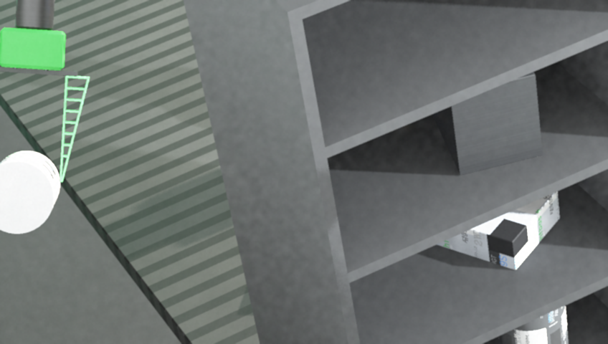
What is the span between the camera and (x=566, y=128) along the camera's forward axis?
6.062 feet

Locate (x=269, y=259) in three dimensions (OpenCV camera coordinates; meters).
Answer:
(-0.036, 0.090, 1.922)

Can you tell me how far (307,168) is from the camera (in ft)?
5.465

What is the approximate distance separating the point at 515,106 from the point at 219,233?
61.5 centimetres

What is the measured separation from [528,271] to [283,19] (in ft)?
1.594

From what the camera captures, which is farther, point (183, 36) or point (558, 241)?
point (183, 36)

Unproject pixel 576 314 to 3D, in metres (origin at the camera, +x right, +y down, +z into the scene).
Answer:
(0.302, 0.159, 2.062)

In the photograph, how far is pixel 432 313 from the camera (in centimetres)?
188.0

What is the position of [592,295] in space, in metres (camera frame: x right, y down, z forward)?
(0.324, 0.139, 2.083)

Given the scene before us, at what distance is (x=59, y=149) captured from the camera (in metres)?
2.488

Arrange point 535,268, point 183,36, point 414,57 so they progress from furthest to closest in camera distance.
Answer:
point 183,36 > point 535,268 > point 414,57

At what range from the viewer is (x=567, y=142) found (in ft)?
6.003

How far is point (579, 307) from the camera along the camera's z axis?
6.793 feet

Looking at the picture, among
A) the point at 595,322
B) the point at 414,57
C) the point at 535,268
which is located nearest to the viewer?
the point at 414,57

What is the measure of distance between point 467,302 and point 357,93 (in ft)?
0.998

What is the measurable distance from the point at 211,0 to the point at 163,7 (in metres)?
1.006

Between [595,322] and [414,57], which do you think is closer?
[414,57]

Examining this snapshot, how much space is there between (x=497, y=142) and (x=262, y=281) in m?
0.333

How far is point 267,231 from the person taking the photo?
74.23 inches

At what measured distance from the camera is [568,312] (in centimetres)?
206.7

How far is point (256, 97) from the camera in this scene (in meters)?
1.730

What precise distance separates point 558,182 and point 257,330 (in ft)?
1.526
